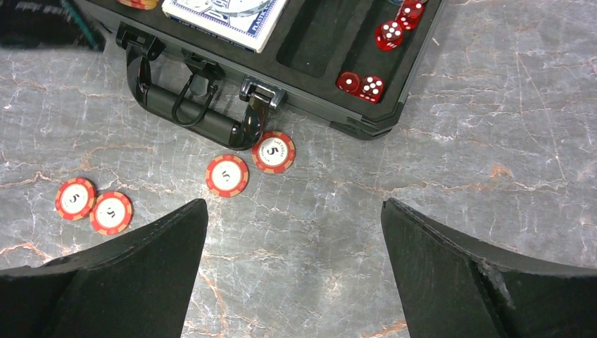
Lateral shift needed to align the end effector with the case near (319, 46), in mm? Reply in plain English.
The lateral offset of the case near (319, 46) from the gripper fingertips is 22 mm right.
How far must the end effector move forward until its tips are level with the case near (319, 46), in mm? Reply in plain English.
Looking down the gripper's axis, the fingertips are behind the case near (319, 46) by 171 mm.
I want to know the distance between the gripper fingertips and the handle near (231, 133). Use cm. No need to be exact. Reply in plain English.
The distance separating the handle near (231, 133) from the fingertips is 14 cm.
